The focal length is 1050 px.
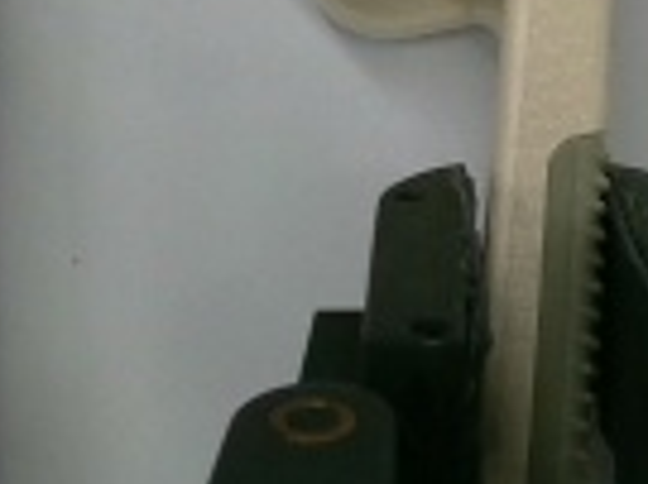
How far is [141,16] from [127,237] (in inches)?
1.13

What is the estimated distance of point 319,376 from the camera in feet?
0.272

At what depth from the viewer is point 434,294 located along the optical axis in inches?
3.07

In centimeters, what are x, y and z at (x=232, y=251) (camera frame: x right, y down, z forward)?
(-1.0, 0.1, 12.6)

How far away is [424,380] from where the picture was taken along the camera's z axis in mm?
73

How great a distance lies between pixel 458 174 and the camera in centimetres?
9.7

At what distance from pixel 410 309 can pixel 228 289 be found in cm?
5.2

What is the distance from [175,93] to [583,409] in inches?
2.73

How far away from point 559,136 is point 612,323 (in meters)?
0.017

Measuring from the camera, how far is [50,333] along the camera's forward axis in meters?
0.130

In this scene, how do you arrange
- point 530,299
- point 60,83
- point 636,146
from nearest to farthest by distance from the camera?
point 530,299 → point 636,146 → point 60,83

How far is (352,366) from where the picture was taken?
3.27 inches

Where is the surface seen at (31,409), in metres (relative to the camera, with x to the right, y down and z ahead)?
(-0.034, 0.020, 0.129)

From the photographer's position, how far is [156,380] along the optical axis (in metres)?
0.126

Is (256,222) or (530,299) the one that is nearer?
(530,299)

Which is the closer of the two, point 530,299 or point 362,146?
point 530,299

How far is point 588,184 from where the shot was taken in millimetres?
87

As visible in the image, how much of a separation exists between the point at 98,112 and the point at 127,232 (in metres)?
0.016

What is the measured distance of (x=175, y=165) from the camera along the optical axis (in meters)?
0.130

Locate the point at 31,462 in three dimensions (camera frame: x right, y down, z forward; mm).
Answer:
(-33, 26, 128)

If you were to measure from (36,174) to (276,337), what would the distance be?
0.125 feet

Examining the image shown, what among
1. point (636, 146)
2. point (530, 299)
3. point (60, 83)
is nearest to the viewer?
point (530, 299)
